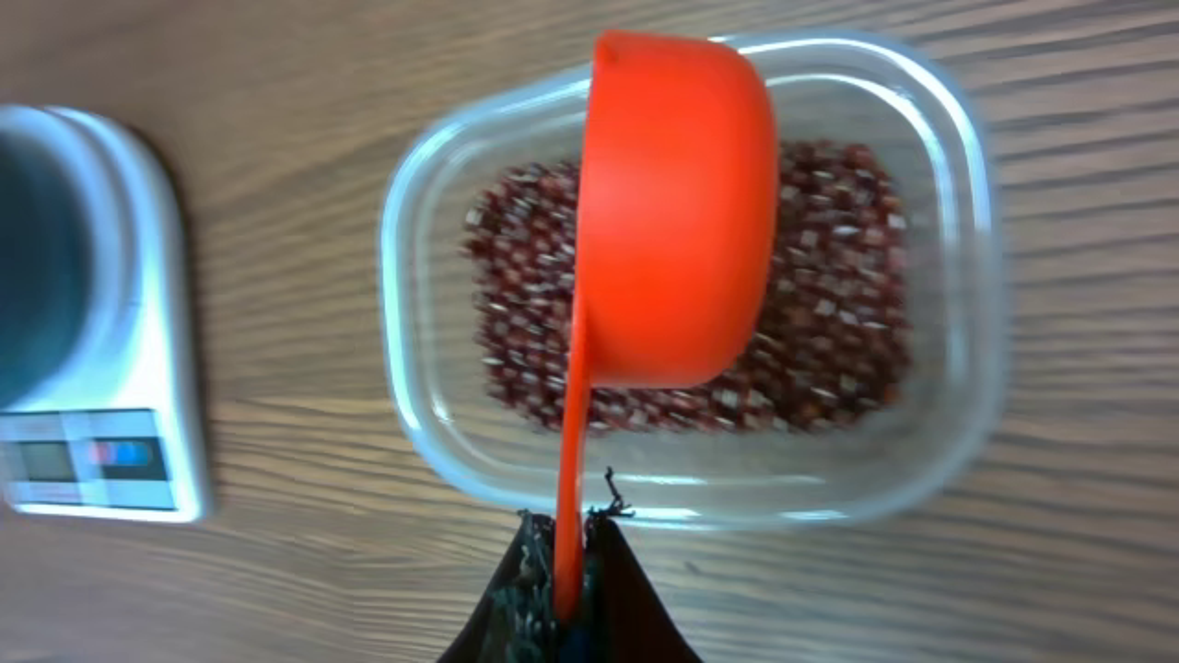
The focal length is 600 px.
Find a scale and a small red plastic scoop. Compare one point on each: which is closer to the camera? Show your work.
Scale: at (100, 413), depth ≈ 31.6 cm
Small red plastic scoop: at (677, 205), depth ≈ 9.0 cm
Comparison: 9.0 < 31.6
Closer: small red plastic scoop
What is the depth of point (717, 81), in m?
0.096
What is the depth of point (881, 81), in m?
0.132
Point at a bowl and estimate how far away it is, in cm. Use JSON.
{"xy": [857, 91], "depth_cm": 13.8}
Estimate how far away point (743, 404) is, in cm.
18.9
